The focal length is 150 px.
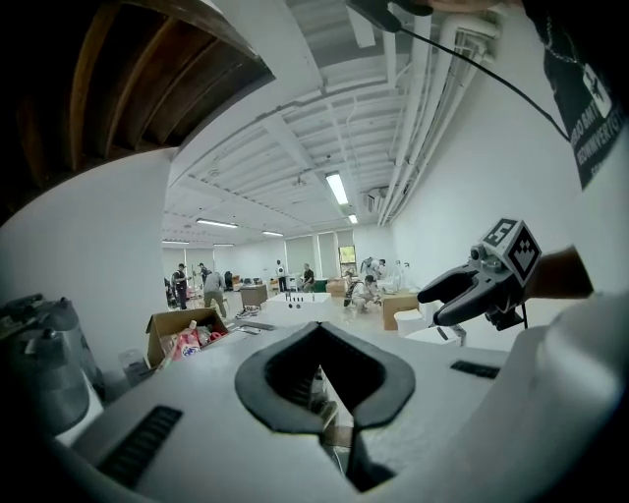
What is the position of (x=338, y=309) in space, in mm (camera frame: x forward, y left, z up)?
(3870, -622, -1670)

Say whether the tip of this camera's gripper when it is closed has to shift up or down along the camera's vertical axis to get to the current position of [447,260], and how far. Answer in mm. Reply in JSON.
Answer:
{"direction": "down", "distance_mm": 99}

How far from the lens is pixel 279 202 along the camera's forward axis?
136.14 inches

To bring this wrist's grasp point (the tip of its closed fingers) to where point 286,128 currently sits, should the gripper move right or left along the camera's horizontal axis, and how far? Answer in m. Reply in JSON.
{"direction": "left", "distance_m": 0.314}

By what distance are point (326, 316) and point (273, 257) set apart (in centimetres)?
302.0

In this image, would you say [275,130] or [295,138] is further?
[295,138]

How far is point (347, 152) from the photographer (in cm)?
183.2

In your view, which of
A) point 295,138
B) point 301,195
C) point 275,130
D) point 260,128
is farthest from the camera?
point 301,195

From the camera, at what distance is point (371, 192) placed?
304.0 cm

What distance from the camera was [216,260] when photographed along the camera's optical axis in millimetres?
5087

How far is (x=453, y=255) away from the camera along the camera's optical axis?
1430mm

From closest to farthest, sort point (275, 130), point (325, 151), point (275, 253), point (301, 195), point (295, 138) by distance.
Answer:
point (275, 130) → point (295, 138) → point (325, 151) → point (301, 195) → point (275, 253)

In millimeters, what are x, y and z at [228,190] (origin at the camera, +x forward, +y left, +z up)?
(2488, 1678, 1142)

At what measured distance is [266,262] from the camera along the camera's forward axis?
5.179m

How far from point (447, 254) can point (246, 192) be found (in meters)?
3.547

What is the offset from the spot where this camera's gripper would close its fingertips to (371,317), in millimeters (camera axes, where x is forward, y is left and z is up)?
(3050, -1279, -1551)

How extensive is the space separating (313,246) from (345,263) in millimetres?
1289

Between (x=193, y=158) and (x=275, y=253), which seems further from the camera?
(x=275, y=253)

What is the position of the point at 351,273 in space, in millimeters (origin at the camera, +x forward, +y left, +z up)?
(4828, -1184, -811)

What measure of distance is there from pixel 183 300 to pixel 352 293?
18.864 feet

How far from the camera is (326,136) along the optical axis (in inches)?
59.44

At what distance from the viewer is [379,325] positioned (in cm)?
275.4

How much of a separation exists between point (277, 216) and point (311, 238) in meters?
1.470

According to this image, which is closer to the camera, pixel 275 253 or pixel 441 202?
pixel 441 202

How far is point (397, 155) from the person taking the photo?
142.2 cm

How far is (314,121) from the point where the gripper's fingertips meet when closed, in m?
1.831

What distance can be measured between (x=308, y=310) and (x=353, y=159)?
119.28 inches
